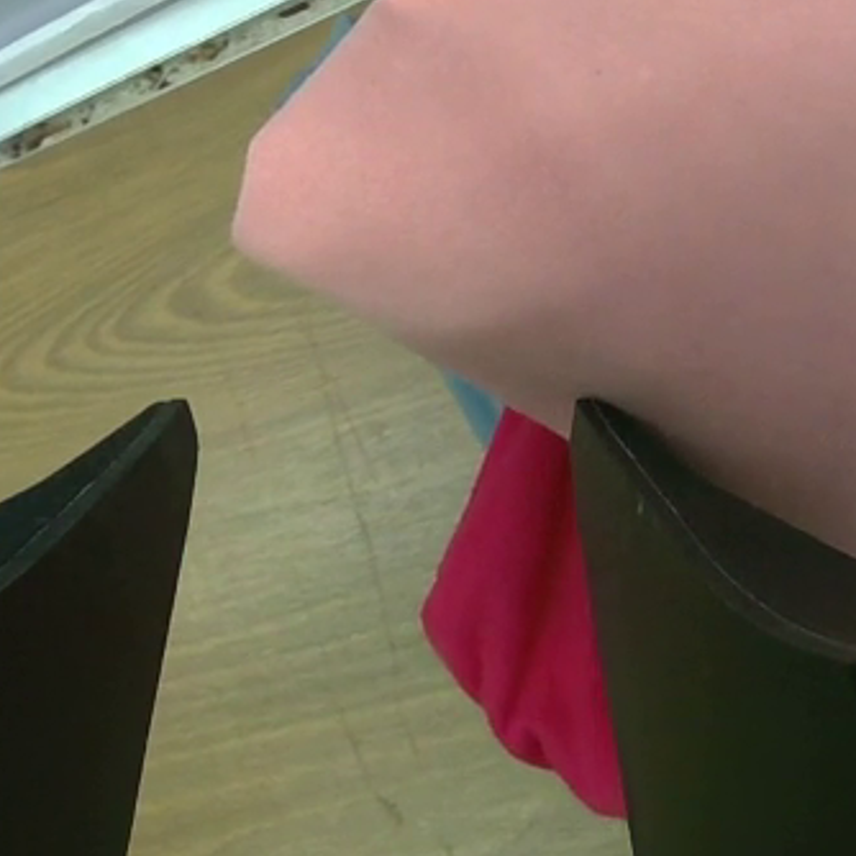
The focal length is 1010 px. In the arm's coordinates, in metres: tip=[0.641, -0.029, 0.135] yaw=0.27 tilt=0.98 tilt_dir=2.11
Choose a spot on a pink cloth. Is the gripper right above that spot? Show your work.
Pink cloth: pixel (506, 613)
Spot straight below the gripper: (555, 392)
Offset right in the image: about 0.006 m (measured parallel to the ground, though from here the point appears left of the landing spot)
Offset up in the image: about -0.038 m
Image right, in the arm's axes = (cos(yaw), sin(yaw)) = (cos(0.27), sin(0.27)) = (0.964, 0.267)
Image up, in the arm's axes = (-sin(yaw), cos(yaw)) = (-0.267, 0.964)
Move = offset right * image right + offset up * image up = 0.006 * (0.964, 0.267) + (-0.038) * (-0.267, 0.964) = (0.016, -0.035) m
Target = tip + move = (0.641, -0.029) + (0.016, -0.035) = (0.657, -0.064) m
Distance to move = sqrt(0.016^2 + (-0.035)^2) = 0.038 m
Lined up (within 0.02 m)? 0.038 >= 0.02, so no
